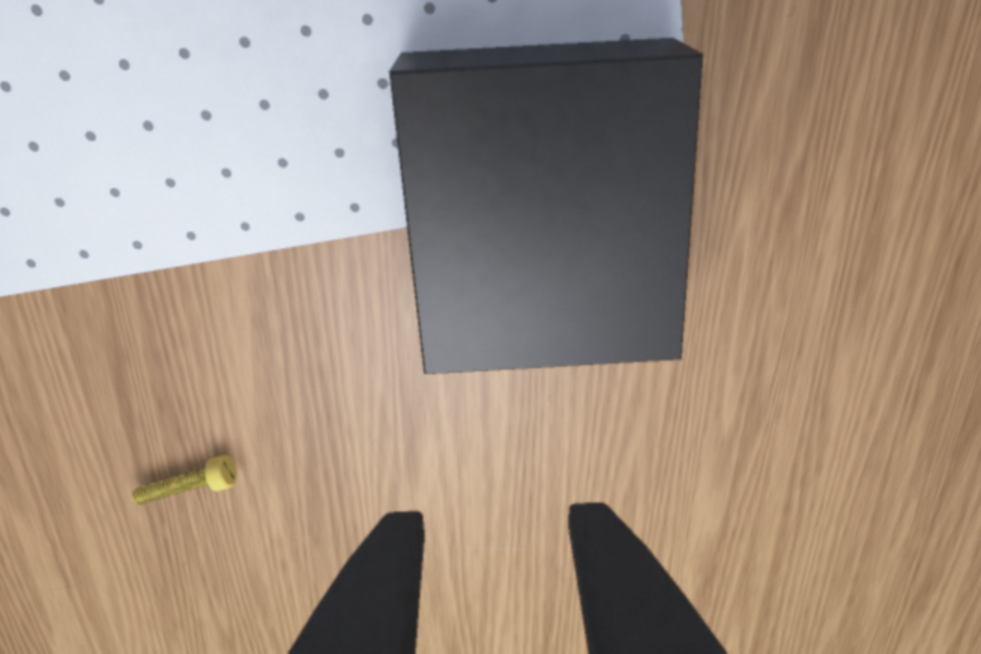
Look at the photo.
The along-axis distance from the fingertips to the bolt at pixel (212, 474) works out to 3.7 in.
As shown by the wrist cam, the gripper reaches the box at pixel (549, 200) in aim by moving up.
With respect to the fingers, the bolt at pixel (212, 474) is located on the left.
In the photo, point (126, 54) is found to the left of the gripper.
Projected onto the approach axis, the distance from the fingertips to the box at pixel (549, 200) comes to 2.5 in.
In the pointing direction, the distance still to close between the jaws and point (126, 54) is 3.7 in.
